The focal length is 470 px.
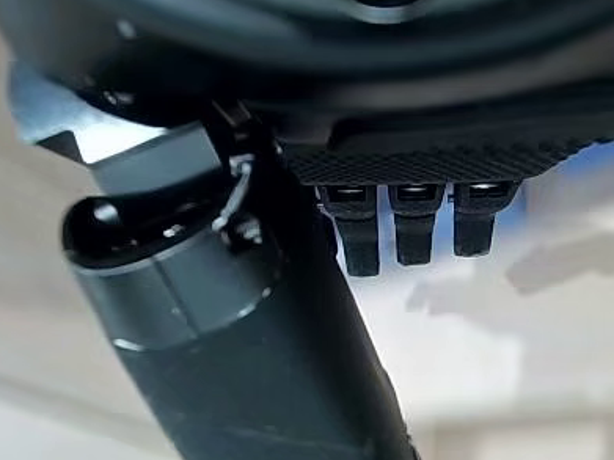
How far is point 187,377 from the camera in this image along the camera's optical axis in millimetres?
61

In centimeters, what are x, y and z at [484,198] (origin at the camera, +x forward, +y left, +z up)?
(11.2, -4.2, 0.7)

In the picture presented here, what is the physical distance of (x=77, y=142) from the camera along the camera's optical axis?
59 mm

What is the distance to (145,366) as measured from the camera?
61 millimetres

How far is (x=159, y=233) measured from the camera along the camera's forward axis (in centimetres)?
5.8

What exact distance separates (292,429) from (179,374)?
0.057 feet

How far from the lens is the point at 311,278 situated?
0.064 meters

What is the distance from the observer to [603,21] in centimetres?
4.4

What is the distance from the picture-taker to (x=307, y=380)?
2.48 inches

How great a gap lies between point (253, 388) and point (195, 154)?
0.099ft

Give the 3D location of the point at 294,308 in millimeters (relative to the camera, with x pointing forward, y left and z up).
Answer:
(62, 2, -10)

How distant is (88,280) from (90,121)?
0.058 ft

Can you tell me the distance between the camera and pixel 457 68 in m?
0.051

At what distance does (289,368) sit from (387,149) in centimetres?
3.3

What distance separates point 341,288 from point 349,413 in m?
0.018

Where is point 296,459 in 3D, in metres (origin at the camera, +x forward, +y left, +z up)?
(0.066, 0.002, -0.033)

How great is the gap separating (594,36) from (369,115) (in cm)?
2.4

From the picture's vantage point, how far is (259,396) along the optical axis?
62 millimetres
